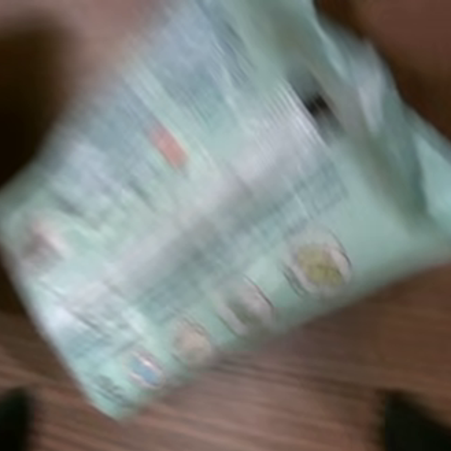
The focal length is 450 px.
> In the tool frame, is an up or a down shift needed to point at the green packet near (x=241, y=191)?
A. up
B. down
A
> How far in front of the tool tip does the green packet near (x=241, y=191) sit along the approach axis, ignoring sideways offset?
1.6cm.
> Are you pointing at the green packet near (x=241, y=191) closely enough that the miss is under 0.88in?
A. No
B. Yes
A
